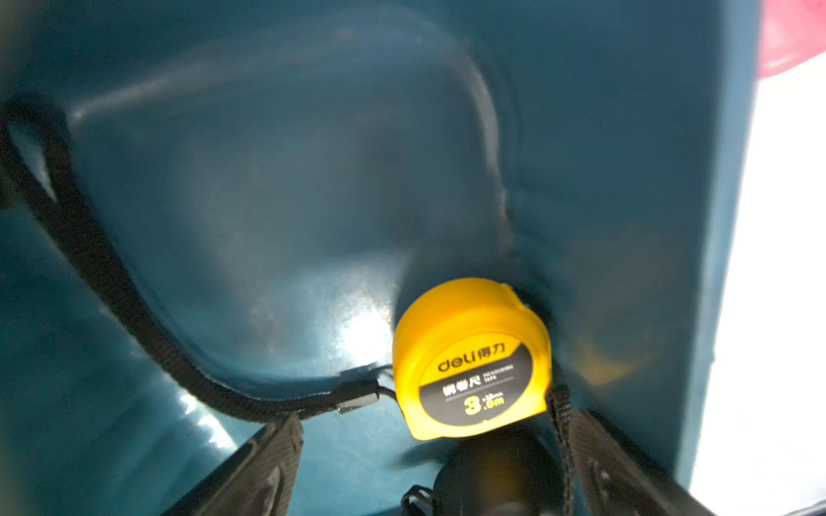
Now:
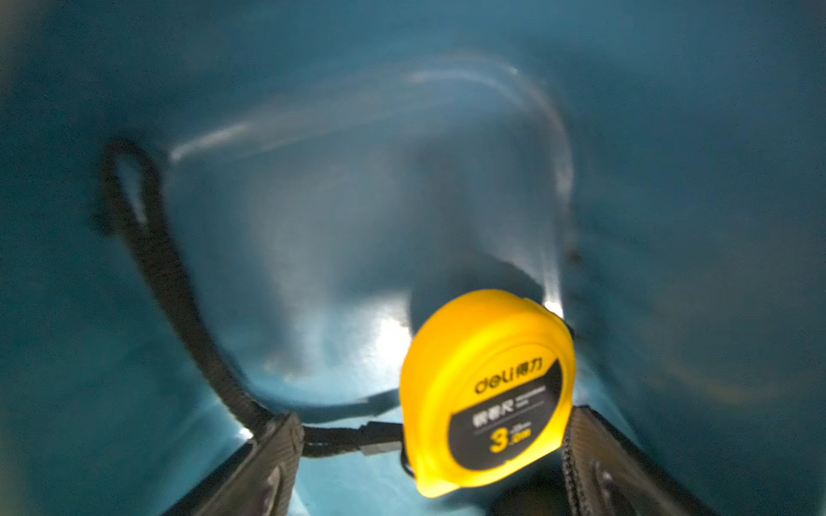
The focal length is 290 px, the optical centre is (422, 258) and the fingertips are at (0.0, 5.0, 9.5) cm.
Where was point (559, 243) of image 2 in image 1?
[493, 203]
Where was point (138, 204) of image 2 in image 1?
[45, 178]
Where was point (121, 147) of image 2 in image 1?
[13, 113]
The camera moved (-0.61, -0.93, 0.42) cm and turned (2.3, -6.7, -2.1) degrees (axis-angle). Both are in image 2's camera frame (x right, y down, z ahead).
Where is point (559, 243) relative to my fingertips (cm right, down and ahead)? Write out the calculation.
Same point in image 1: (493, 203)
Lens distortion: small, but non-square pixels can throw off triangulation
Depth ≈ 9.5 cm
Right of the camera = (x − centre x) × depth / focal length = (559 − 422) × 9.5 / 290 = 4.5 cm
Down from the camera = (y − centre y) × depth / focal length = (243 − 258) × 9.5 / 290 = -0.5 cm
From the fingertips = (right, down, depth) − fingertips = (4.5, -0.5, 9.5) − (0.0, 5.0, 9.5) = (4.5, -5.5, 0.0) cm
If I closed now, would that point be between the fingertips? no
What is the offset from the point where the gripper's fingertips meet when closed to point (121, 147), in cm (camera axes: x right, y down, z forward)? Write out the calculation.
Same point in image 1: (13, 113)
Lens distortion: small, but non-square pixels can throw off triangulation
Depth ≈ 7.9 cm
Right of the camera ≈ -8.3 cm
Down from the camera ≈ -2.8 cm
From the fingertips = (right, down, depth) − fingertips = (-8.3, -2.8, 7.9) − (0.0, 5.0, 9.5) = (-8.3, -7.8, -1.6) cm
If I closed now, would that point be between the fingertips? no
